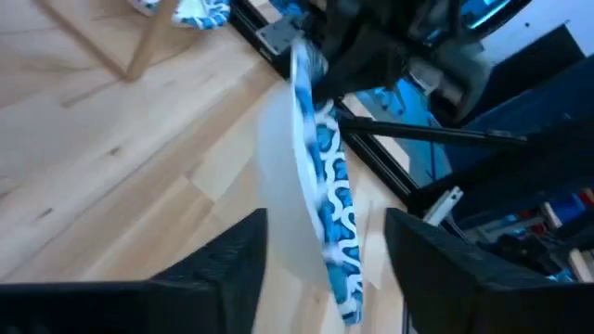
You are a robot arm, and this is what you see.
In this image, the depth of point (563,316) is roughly 4 centimetres.
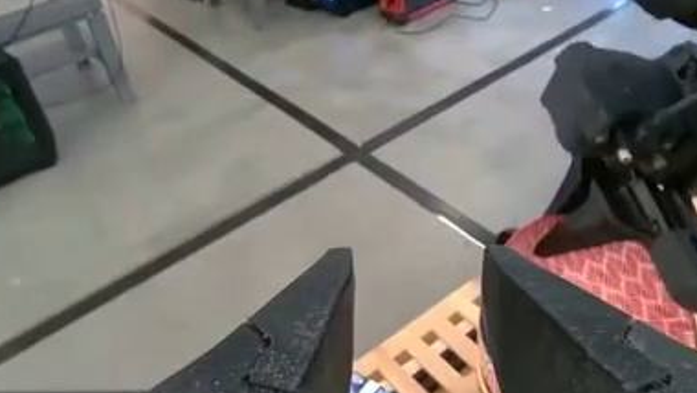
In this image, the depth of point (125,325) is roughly 172 centimetres.
